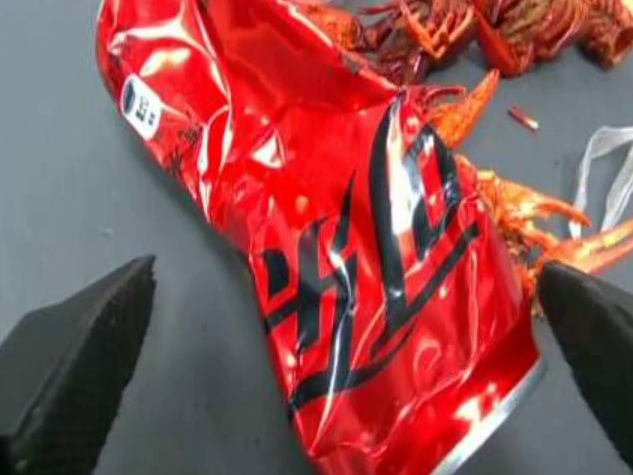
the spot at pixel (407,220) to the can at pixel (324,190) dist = 2.1 cm.
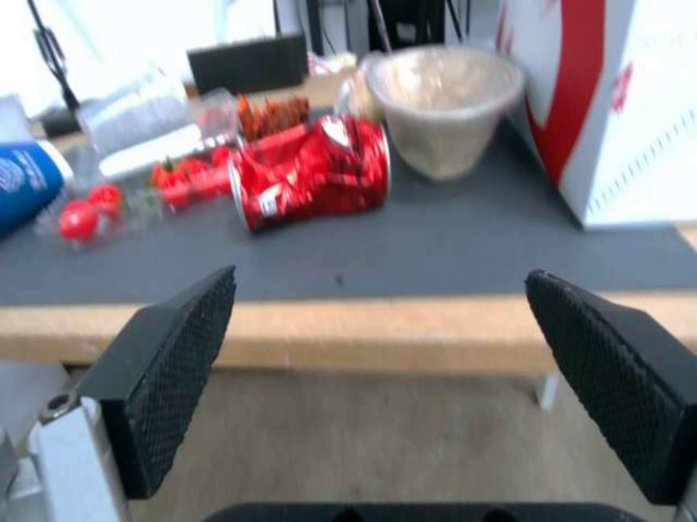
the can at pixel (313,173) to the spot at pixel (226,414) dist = 101.3 cm.
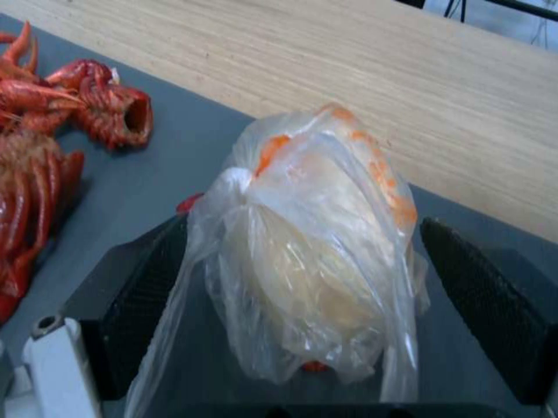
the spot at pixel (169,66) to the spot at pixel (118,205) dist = 10.4 cm.
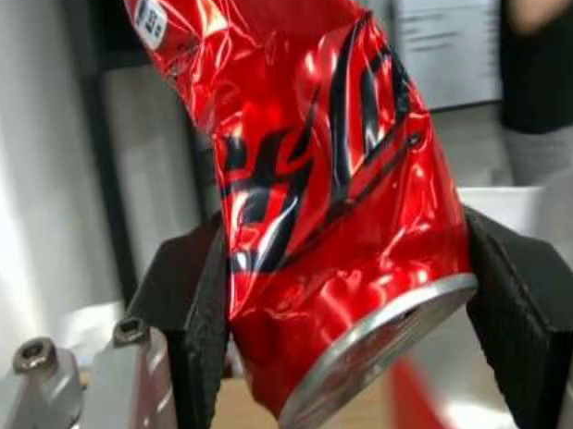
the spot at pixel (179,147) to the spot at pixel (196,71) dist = 119.4 cm.
